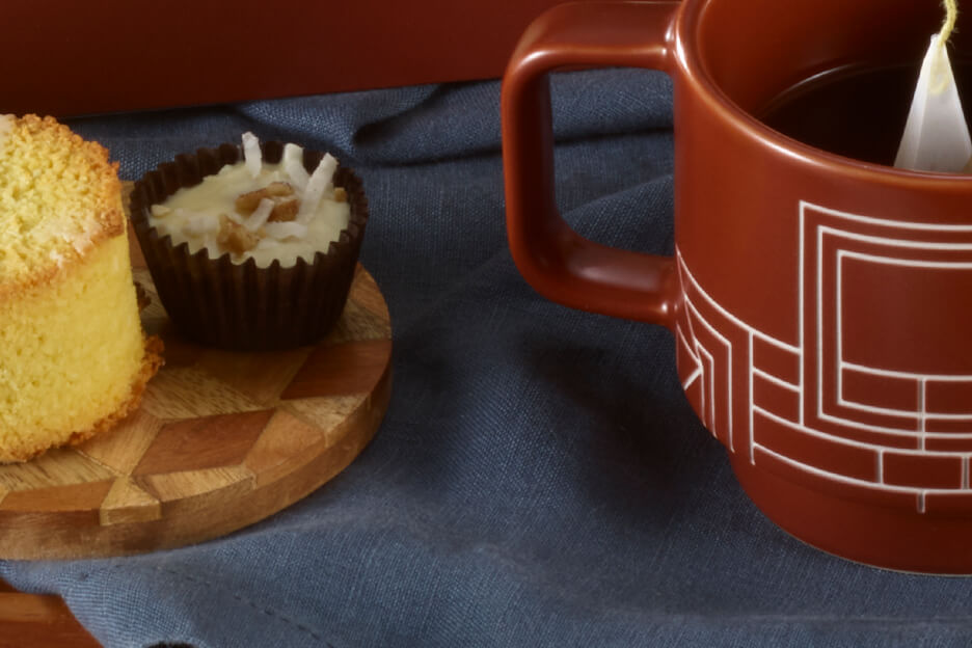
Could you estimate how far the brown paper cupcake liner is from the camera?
Around 50.8 centimeters

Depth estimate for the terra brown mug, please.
Around 44.0 centimeters

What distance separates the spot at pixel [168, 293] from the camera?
Around 52.0 centimeters

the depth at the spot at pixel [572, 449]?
Around 51.0 centimeters

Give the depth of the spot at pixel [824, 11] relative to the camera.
Around 49.6 centimeters

